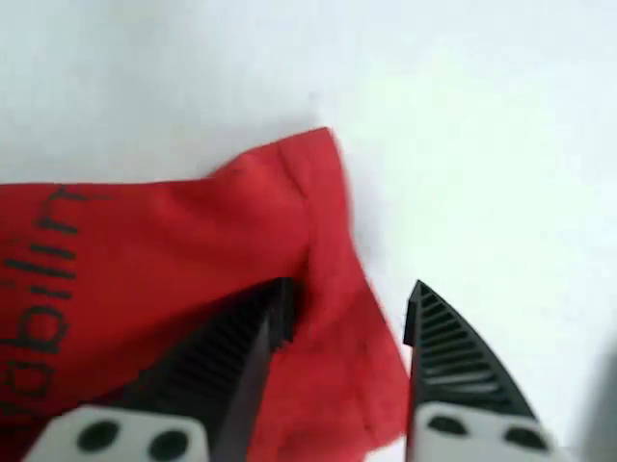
Is pixel [436, 392] in front of pixel [400, 296], as seen from the camera? (Y/N)
Y
Could you check if pixel [302, 410] is closer to the camera than 9.6in? (Y/N)
Y
Is pixel [167, 58] at less than 7.2in from the camera? (Y/N)
Y
